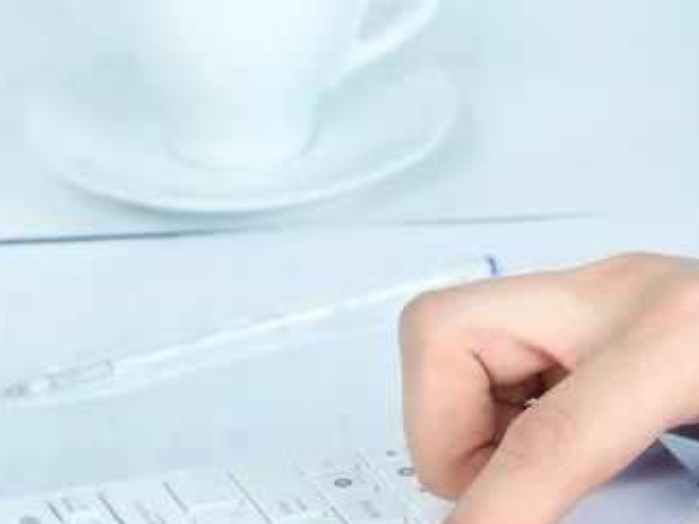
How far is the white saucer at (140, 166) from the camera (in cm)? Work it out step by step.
Edges: (25, 128), (448, 136)
Real size across the view ≈ 10.9 cm
Apparent size = sqrt((448 - 25)^2 + (136 - 128)^2) = 423 px
Focal length ≈ 4010 px
Distance = focal length * real size / apparent size = 4010 * 10.9 / 423 = 103.3 cm
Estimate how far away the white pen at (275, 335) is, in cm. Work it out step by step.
Edges: (7, 400), (497, 266)
Real size across the view ≈ 12.1 cm
Apparent size = sqrt((497 - 7)^2 + (400 - 266)^2) = 508 px
Distance = focal length * real size / apparent size = 4010 * 12.1 / 508 = 95.5 cm
